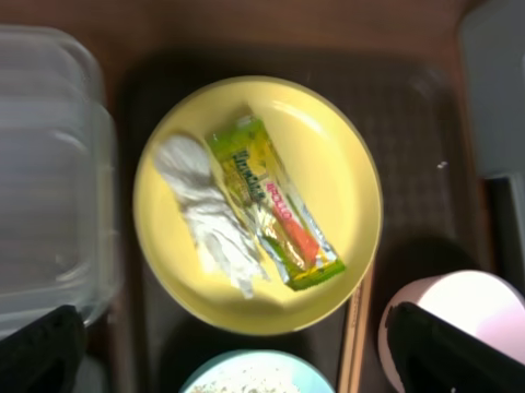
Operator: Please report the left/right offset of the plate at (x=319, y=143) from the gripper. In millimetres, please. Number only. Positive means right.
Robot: 70
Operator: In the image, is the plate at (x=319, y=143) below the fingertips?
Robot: no
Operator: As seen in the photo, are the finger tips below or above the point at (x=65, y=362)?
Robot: above
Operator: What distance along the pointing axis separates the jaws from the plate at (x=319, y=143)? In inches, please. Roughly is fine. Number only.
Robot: 8
